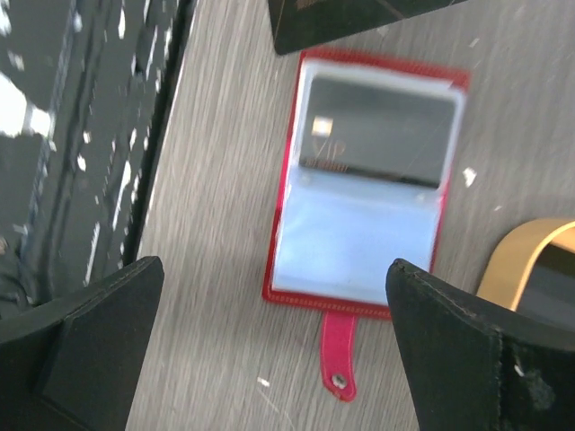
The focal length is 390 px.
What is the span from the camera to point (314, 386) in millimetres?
248

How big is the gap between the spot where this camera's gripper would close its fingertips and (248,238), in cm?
9.6

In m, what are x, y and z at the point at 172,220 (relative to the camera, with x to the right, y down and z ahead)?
(-0.071, 0.003, 0.241)

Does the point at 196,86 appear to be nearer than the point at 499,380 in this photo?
No

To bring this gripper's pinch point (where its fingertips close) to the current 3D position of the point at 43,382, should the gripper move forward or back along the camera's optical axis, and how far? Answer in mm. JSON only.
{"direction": "back", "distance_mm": 74}

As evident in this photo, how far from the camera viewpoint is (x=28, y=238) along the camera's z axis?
234mm

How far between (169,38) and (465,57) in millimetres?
183

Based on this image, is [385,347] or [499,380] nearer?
[499,380]

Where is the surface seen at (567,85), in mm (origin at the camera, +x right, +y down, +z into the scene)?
(175, -81, 246)

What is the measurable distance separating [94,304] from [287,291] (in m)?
0.149

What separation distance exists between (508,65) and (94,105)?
0.257m

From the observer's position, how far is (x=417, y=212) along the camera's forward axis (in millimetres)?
236

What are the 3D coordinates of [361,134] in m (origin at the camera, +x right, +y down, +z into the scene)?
(0.044, -0.048, 0.231)

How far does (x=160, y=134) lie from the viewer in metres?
0.239

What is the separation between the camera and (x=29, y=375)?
0.230 feet

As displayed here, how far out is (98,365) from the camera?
9.7 centimetres

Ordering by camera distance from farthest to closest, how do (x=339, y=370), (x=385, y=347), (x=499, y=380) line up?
(x=385, y=347)
(x=339, y=370)
(x=499, y=380)

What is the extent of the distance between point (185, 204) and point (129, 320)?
0.426ft

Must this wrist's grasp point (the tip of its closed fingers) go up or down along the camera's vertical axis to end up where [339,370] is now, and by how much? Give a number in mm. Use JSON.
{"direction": "down", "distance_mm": 72}

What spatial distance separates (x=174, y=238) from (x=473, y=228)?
0.617 ft

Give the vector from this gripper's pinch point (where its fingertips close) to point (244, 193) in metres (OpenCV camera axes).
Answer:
(-0.020, -0.034, 0.093)

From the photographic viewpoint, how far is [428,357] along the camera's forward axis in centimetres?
10.9

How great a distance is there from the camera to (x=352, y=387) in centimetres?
23.8

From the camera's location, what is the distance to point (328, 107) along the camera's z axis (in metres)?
0.229

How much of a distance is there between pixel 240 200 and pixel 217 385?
0.391ft

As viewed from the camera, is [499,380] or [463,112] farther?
[463,112]

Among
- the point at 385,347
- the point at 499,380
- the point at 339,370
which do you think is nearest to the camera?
the point at 499,380
